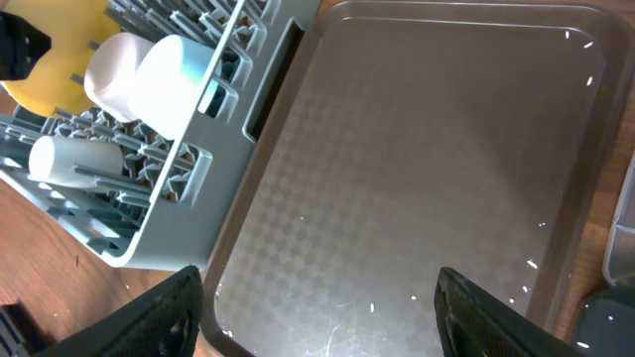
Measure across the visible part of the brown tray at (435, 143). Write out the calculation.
Actual span ≈ 31.4 cm
Edge pixels: (245, 177), (593, 184)
Span in the image = √((593 - 245)² + (184 - 177)²) = 348 px
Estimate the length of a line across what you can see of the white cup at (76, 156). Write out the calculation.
Actual span ≈ 6.2 cm
Edge pixels: (73, 186), (78, 139)
Span in the image = √((78 - 73)² + (186 - 139)²) = 47 px
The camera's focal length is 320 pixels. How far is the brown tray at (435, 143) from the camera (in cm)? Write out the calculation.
Depth = focal length × actual span / span in the image = 320 × 31.4 / 348 = 28.9 cm
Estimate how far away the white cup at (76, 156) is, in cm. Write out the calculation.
Depth = focal length × actual span / span in the image = 320 × 6.2 / 47 = 42.2 cm
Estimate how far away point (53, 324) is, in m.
0.468
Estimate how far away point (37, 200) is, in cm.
38.4
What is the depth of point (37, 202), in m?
0.382
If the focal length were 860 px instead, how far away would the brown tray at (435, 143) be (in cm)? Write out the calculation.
Depth = focal length × actual span / span in the image = 860 × 31.4 / 348 = 77.6 cm
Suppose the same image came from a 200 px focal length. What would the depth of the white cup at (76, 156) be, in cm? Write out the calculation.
Depth = focal length × actual span / span in the image = 200 × 6.2 / 47 = 26.4 cm
